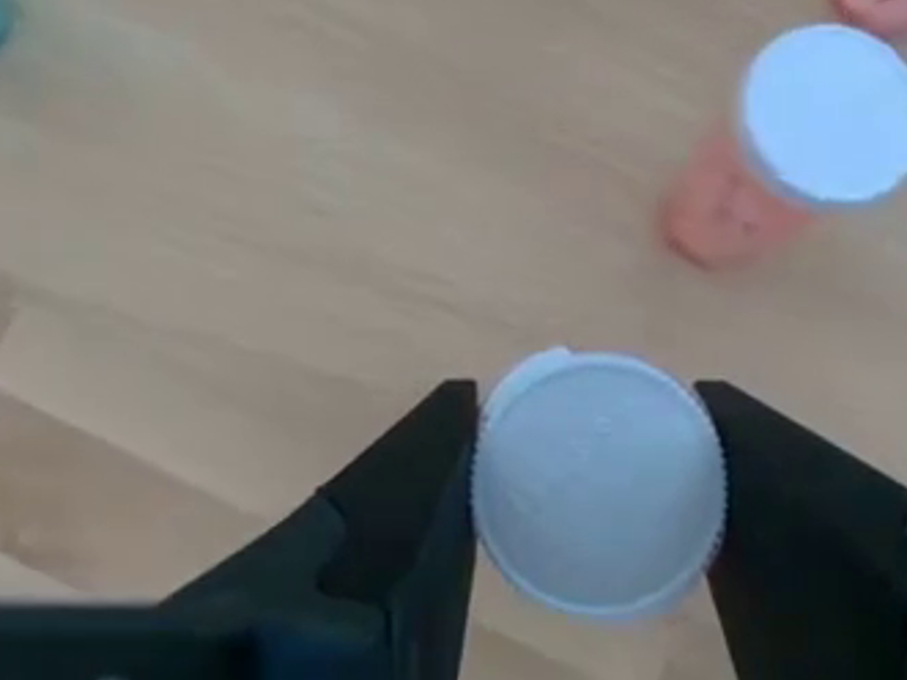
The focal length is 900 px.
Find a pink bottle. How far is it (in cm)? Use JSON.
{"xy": [809, 152], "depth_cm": 12.5}
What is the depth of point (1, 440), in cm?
31.2
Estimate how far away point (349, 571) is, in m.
0.063
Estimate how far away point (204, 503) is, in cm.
31.1
